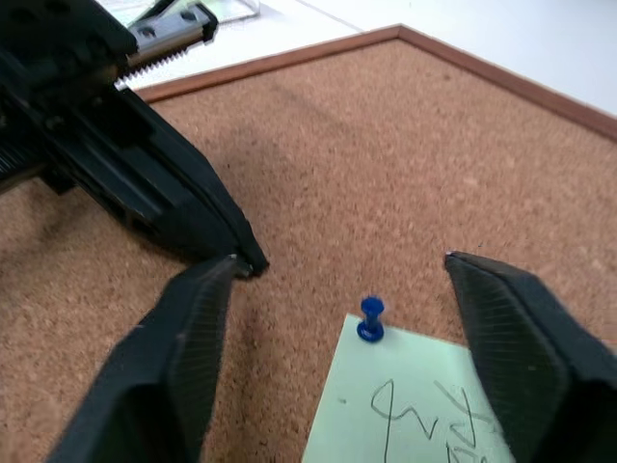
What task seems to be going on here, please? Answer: Pinning or unpinning a note
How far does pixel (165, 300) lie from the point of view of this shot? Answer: about 0.076 m
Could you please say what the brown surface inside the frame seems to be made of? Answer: The brown surface seems to be made of cork.
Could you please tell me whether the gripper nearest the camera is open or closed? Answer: It is open.
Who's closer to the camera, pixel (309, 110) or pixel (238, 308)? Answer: pixel (238, 308)
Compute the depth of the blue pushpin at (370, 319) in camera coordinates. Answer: about 0.108 m
